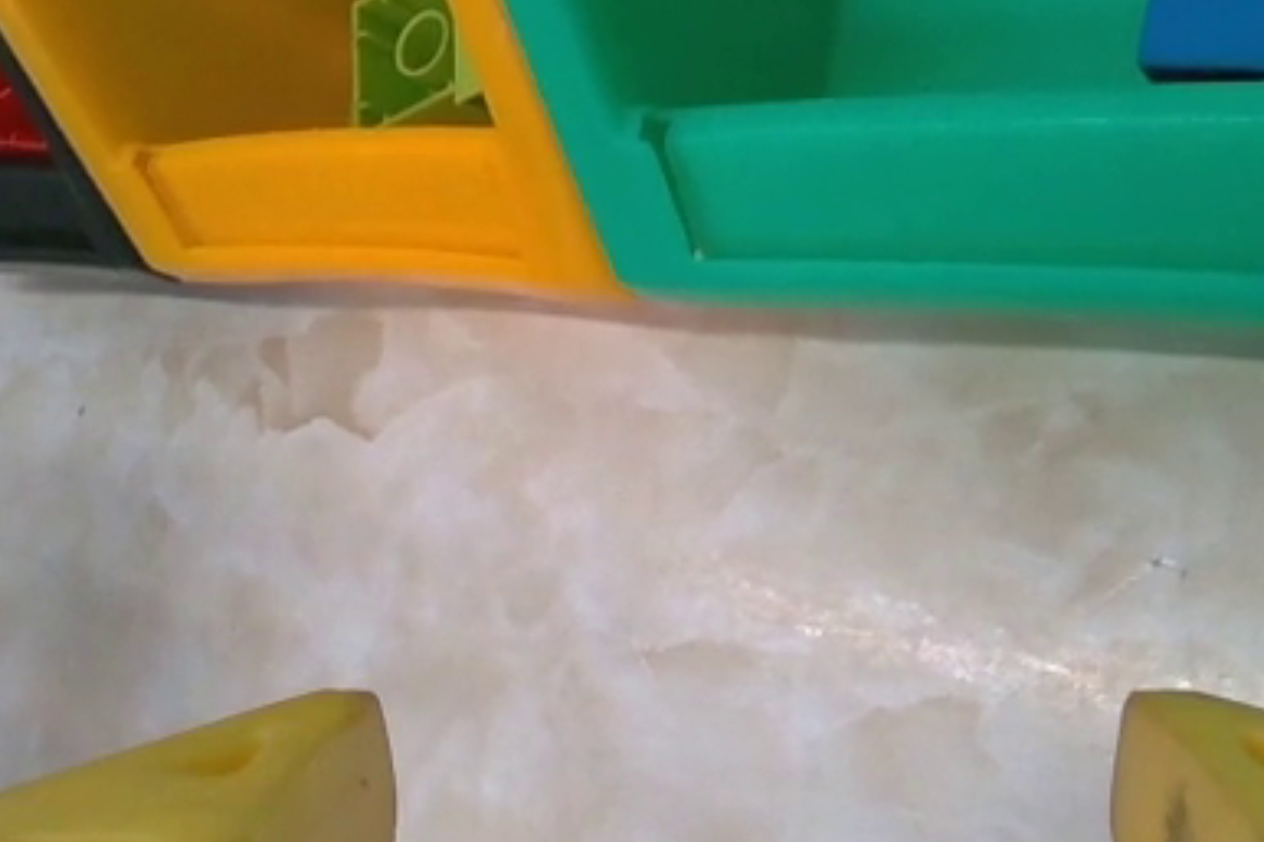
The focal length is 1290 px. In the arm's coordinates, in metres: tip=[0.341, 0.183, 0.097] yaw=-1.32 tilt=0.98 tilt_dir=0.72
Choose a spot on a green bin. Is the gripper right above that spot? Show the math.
Green bin: at (1075, 175)
Spot straight below the gripper: (1138, 767)
Offset right in the picture ≈ 0.013 m (as if seen from straight overhead; perspective puts the point's pixel left of the landing spot)
Offset up in the picture ≈ 0.061 m
Picture right, in the arm's axes = (cos(yaw), sin(yaw)) = (cos(-1.32), sin(-1.32)) = (0.248, -0.969)
Picture up, in the arm's axes = (-sin(yaw), cos(yaw)) = (0.969, 0.248)
Move = offset right * picture right + offset up * picture up = 0.013 * (0.248, -0.969) + 0.061 * (0.969, 0.248) = (0.062, 0.003) m
New position = tip + move = (0.341, 0.183) + (0.062, 0.003) = (0.403, 0.186) m
Distance to move = sqrt(0.062^2 + 0.003^2) = 0.062 m
Lined up (within 0.02 m)? 0.062 >= 0.02, so no
